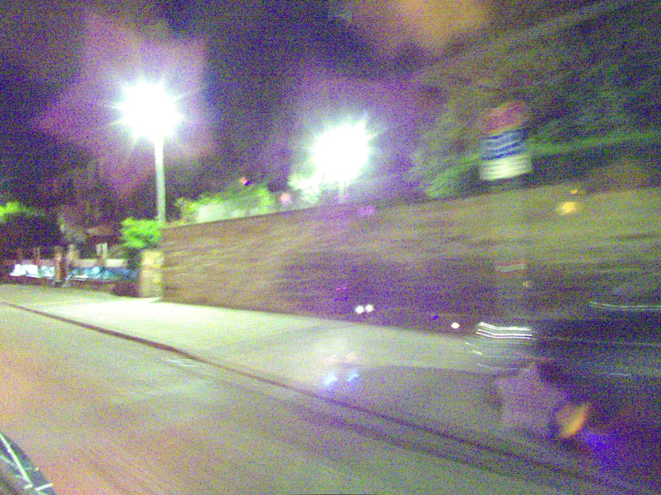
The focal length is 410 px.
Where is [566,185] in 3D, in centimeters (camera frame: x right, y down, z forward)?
(379, -98, 656)

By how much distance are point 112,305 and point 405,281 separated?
338 inches

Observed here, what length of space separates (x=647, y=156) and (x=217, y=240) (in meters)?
9.80

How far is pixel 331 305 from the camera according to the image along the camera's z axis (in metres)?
9.20

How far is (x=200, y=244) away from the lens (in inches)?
472

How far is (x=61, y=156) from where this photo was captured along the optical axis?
130 ft

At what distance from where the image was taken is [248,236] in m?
10.9

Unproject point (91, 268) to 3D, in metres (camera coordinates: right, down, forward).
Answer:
(-10.51, 0.91, 18.29)

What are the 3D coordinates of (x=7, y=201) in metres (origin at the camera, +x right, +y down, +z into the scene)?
(-24.65, -3.45, 31.90)

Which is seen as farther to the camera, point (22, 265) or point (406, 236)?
point (22, 265)

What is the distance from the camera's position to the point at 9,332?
8.09m

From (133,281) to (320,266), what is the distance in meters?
9.59

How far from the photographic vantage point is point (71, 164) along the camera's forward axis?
37.0 metres

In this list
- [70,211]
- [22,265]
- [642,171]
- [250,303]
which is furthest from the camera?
[70,211]

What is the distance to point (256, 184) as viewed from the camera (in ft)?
60.8

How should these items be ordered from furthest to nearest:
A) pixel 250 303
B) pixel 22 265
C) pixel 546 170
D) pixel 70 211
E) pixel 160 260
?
1. pixel 70 211
2. pixel 22 265
3. pixel 160 260
4. pixel 250 303
5. pixel 546 170

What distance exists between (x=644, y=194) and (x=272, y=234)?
7531 mm

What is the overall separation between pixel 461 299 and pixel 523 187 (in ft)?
7.03

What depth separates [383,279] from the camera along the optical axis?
8.39 meters

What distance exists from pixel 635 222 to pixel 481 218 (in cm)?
223

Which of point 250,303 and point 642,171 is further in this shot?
point 250,303

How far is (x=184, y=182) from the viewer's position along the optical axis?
26576 mm

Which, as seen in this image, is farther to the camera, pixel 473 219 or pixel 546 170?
pixel 546 170
